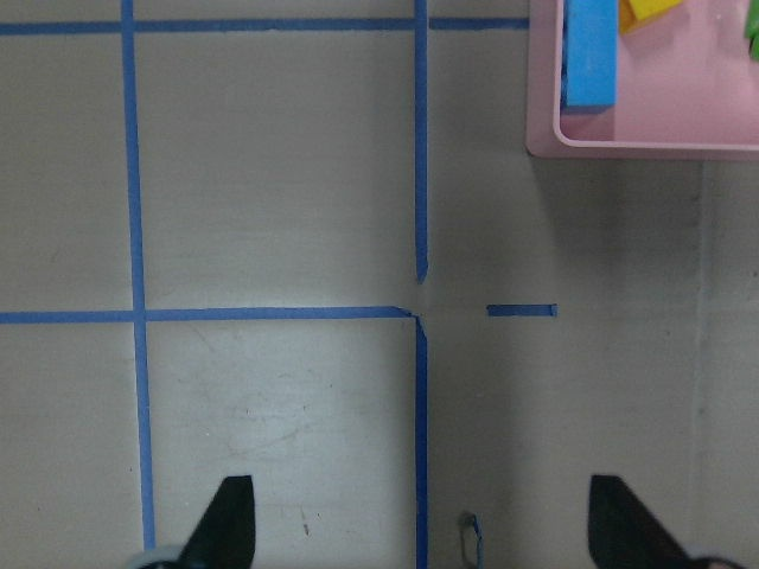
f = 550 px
<question>Where's the blue block near (591, 55) relative to the claw, left or right?</question>
<answer>Right</answer>
<question>What forward advance puts the fingertips level with the blue block near (591, 55)?</question>
<answer>29 cm</answer>
